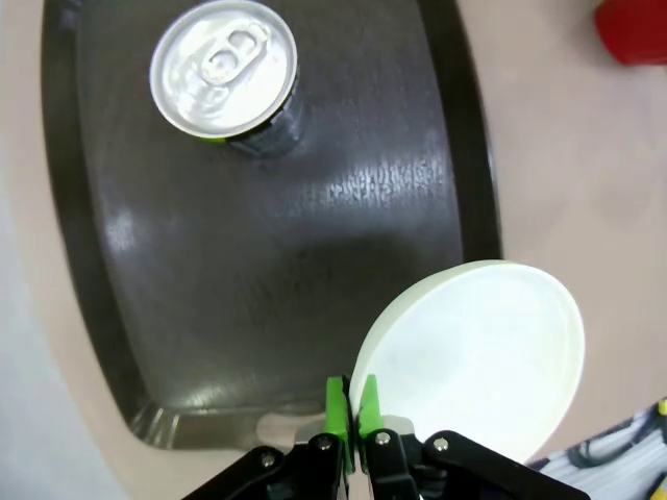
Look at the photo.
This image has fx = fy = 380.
Input: Quick one: depth of the white shallow round bowl @ (x=469, y=355)? Roughly is fine. Write numbers in words.
Output: one hundred fifty-three millimetres
Input: For this image, determine the depth of point (x=54, y=384). Roughly is fine. Write numbers in words.
Output: two hundred forty-seven millimetres
Input: In this picture, how far from the camera is point (x=246, y=438)? Roughly is fine. Write numbers in words.
Output: two hundred fifty-three millimetres
Input: Need to know the nearer one: point (x=463, y=397) or point (x=221, y=144).
Output: point (x=463, y=397)
Input: Next, the distance between point (x=221, y=144) and the white shallow round bowl @ (x=469, y=355). Roughly is fine. Write numbers in words.
Output: one hundred seventy-six millimetres
Input: Less than 170 millimetres from the camera: is that where point (x=635, y=401) is?
Output: no
Input: what depth is point (x=543, y=29) at
Roughly is fine. Write numbers in words.
Output: two hundred thirty-seven millimetres
Input: Work out how far point (x=387, y=140) is from the camera's viewpoint. Roughly is fine. Write numbers in words.
Output: two hundred twenty-eight millimetres
